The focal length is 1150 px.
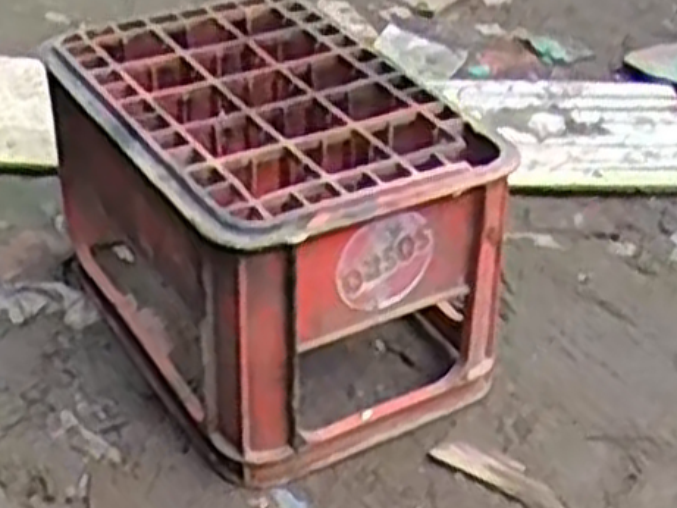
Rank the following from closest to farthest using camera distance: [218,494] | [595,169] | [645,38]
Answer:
[218,494] → [595,169] → [645,38]

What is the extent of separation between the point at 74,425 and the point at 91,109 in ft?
0.889

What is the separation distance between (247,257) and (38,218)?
0.506 metres

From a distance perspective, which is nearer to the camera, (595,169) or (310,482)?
(310,482)

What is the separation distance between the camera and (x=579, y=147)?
1.461m

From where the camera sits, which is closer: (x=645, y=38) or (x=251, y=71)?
(x=251, y=71)

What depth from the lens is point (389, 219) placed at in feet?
2.887

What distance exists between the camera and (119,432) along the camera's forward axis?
99.9cm

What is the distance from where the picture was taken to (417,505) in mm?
931

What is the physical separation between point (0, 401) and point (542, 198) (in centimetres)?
65.9

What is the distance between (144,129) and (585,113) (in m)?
0.755

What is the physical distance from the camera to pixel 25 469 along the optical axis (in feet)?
3.171

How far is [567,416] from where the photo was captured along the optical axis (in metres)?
1.028

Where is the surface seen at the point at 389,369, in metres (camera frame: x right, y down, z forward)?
(0.048, 0.108, 1.080)

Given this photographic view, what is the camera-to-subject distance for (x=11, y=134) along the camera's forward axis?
4.617 feet

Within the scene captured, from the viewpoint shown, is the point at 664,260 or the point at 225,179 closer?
the point at 225,179

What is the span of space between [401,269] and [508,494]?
20.9 centimetres

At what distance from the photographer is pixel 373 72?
1.038 metres

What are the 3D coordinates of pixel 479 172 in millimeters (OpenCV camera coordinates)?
(111, -64, 906)

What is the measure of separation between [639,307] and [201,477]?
1.584 feet

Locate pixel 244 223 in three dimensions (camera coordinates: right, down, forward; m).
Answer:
(-0.067, -0.021, 0.824)

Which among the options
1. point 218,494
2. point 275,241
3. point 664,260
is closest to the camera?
point 275,241

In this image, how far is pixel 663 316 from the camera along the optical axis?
1.141 meters
